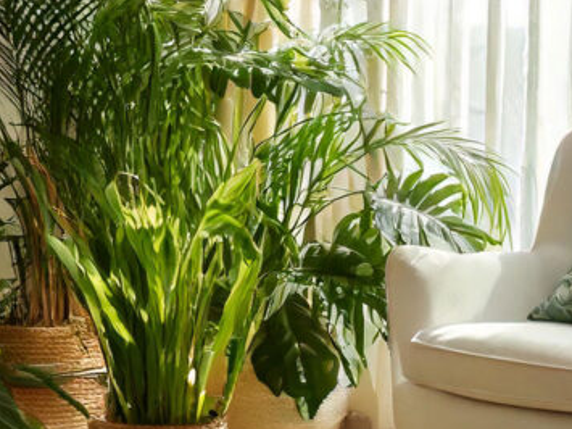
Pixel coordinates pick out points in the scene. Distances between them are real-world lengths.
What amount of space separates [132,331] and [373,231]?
0.63m

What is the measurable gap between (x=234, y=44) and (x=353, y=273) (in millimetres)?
585

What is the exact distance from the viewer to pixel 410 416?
2509mm

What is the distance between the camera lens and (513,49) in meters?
3.30

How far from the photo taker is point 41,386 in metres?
3.03

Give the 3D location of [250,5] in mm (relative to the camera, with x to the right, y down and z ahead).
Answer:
(-100, -589, 3651)

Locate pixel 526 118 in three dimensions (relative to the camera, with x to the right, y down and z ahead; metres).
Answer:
(0.61, -0.24, 3.26)

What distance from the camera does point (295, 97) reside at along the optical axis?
3.04m

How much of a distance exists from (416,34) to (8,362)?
1.36 meters

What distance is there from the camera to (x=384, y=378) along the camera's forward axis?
3.47m

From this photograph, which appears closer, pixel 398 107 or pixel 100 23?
pixel 100 23

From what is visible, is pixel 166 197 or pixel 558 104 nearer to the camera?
pixel 166 197

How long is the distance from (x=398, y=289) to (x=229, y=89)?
1.24 meters

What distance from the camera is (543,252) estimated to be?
285cm

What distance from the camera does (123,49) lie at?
8.30ft

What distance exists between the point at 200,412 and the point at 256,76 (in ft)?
2.39

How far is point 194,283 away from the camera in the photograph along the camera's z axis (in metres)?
2.55

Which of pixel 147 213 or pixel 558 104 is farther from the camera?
pixel 558 104

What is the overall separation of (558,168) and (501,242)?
22cm

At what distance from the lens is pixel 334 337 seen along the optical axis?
288cm

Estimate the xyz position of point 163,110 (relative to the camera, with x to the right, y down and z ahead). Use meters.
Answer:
(-0.25, -0.21, 2.64)
